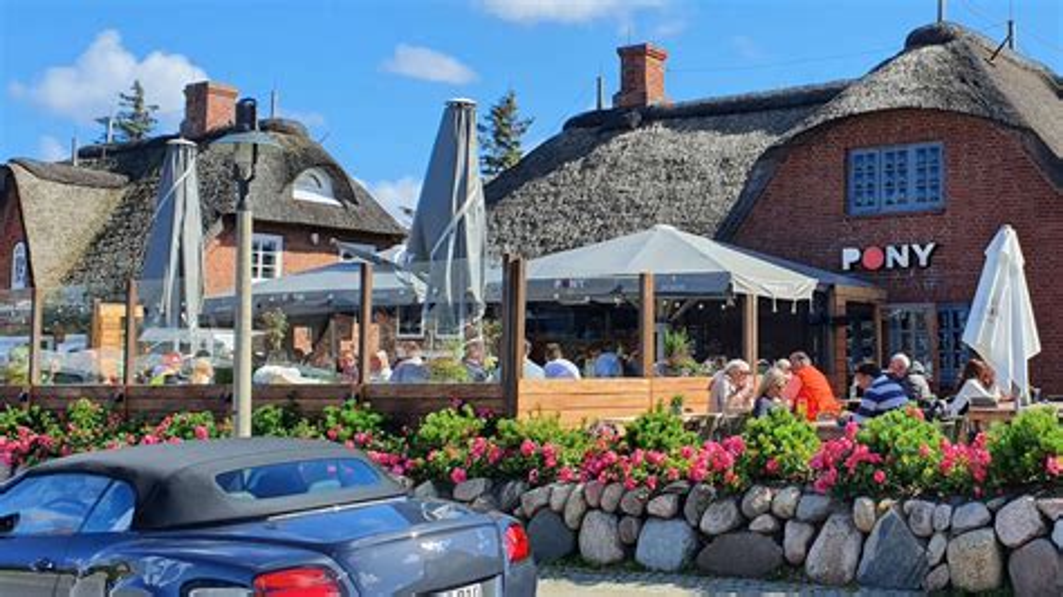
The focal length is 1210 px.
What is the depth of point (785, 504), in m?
8.398
